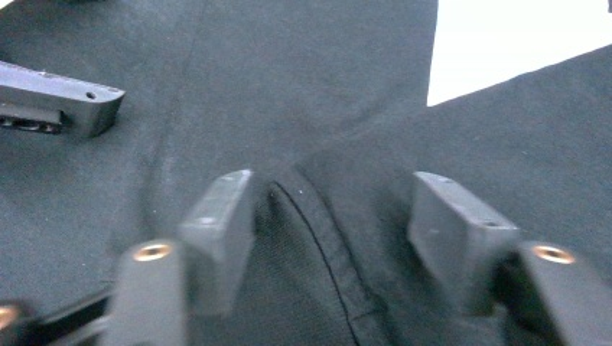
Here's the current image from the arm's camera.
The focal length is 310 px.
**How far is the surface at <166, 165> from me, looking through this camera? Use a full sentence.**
From the viewpoint of this photo, the surface at <166, 165> is 0.119 m away.

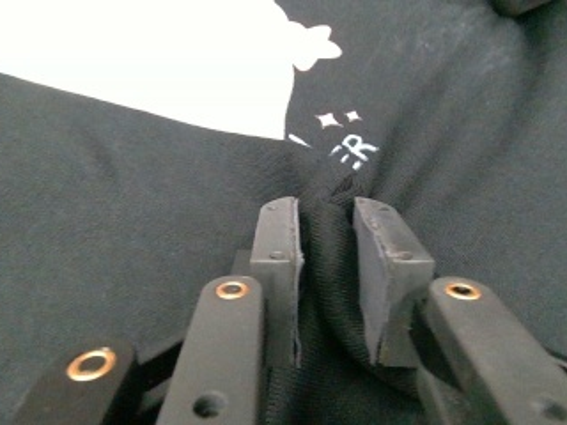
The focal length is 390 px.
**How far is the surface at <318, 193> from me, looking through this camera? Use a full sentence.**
From the viewpoint of this photo, the surface at <318, 193> is 0.114 m away.

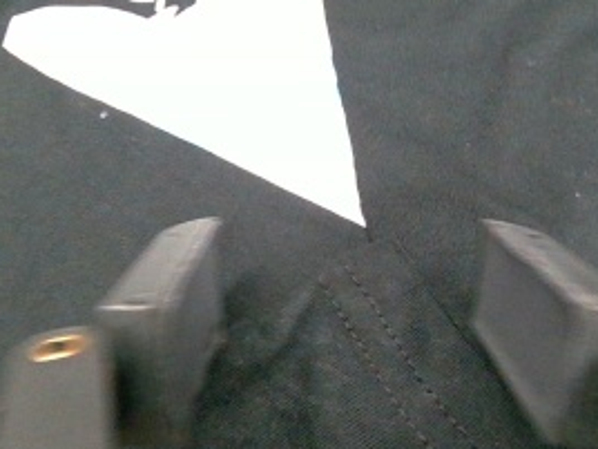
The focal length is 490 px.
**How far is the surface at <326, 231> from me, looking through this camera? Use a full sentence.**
From the viewpoint of this photo, the surface at <326, 231> is 0.117 m away.

